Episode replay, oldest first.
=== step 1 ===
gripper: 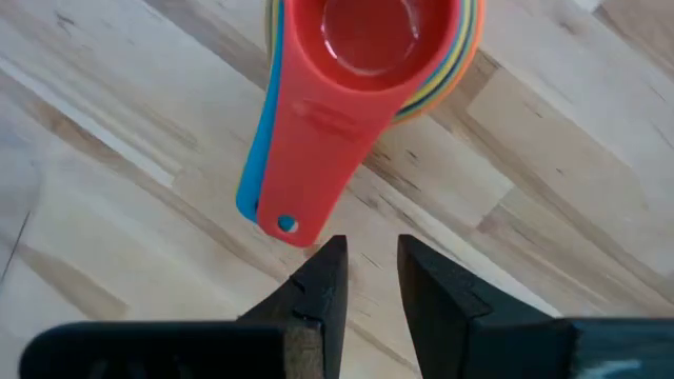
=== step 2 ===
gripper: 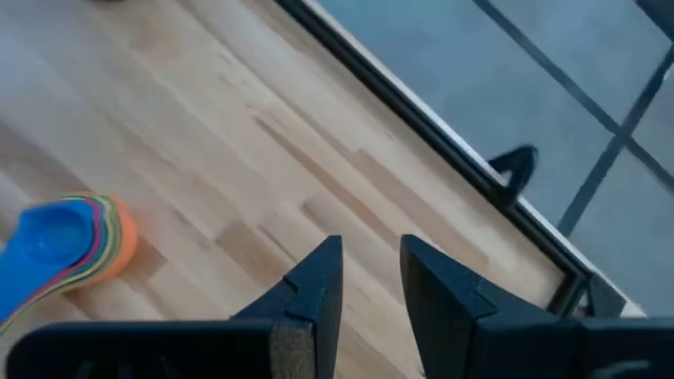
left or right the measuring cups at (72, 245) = left
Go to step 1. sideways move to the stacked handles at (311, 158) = left by 2.3 cm
